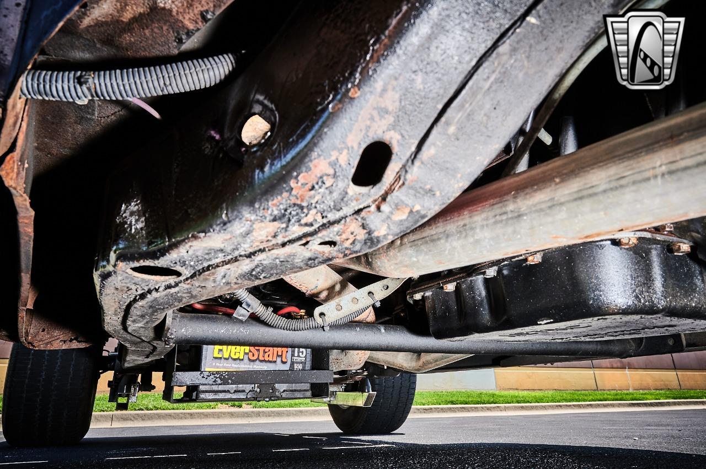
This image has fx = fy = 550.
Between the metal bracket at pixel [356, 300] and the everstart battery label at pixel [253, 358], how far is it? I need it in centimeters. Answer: around 41.2 cm
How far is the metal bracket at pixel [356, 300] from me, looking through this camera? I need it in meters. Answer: around 0.761 m
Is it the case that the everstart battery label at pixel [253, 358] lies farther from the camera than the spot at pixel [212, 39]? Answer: yep
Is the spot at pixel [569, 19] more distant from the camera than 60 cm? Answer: nope
